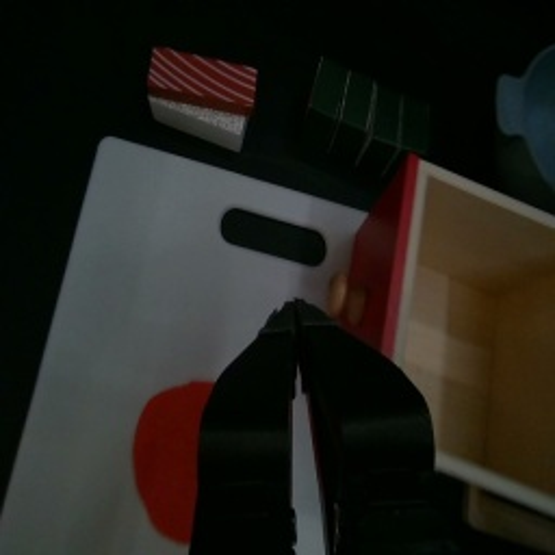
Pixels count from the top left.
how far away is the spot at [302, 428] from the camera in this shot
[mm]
approximately 226 millimeters
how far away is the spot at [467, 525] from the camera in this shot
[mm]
approximately 236 millimeters
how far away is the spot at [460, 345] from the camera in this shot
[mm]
approximately 251 millimeters
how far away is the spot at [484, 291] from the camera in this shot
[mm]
approximately 263 millimeters
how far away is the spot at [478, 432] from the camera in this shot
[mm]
approximately 240 millimeters
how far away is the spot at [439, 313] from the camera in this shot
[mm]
approximately 253 millimeters
